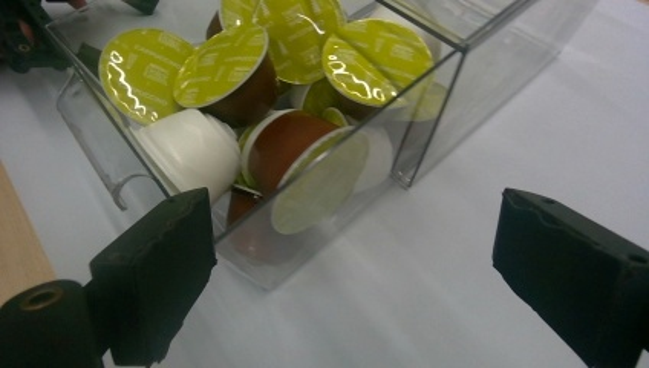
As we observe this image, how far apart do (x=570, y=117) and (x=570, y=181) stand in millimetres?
57

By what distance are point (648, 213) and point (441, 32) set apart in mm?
192

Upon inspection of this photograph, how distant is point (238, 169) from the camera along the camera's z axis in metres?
0.15

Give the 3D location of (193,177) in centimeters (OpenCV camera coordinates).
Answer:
(-5.4, -0.3, 13.7)

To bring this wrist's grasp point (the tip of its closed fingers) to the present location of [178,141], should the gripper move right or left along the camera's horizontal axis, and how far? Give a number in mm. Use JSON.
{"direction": "left", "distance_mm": 69}

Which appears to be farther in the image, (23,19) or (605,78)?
(605,78)

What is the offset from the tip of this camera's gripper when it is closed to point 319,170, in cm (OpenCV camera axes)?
(-1.1, -1.1, 0.5)

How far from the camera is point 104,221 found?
213 mm

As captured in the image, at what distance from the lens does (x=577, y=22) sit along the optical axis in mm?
254

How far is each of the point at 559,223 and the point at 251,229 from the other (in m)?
0.09

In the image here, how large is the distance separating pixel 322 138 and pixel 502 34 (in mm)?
92

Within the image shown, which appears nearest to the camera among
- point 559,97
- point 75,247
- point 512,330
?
point 512,330

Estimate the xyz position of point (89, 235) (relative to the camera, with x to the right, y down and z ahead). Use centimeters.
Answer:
(-14.8, 3.3, 20.8)

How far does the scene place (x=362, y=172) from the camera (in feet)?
0.51

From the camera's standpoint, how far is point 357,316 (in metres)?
0.18

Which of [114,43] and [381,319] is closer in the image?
[114,43]

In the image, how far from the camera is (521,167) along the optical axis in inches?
8.84

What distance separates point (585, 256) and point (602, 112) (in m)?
0.25

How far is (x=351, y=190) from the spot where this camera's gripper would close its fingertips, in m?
0.05

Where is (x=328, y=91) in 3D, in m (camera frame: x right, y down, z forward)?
(0.003, -0.053, 0.193)

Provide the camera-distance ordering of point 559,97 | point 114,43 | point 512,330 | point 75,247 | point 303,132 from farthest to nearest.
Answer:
point 559,97 → point 75,247 → point 512,330 → point 114,43 → point 303,132

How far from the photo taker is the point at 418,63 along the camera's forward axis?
0.517 feet

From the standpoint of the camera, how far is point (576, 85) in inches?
10.21

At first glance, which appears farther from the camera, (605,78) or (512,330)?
(605,78)

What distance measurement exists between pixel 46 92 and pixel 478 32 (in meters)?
0.32

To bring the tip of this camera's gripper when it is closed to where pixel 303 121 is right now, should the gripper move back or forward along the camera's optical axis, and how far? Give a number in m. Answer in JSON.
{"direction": "forward", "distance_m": 0.019}

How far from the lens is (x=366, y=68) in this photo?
156mm
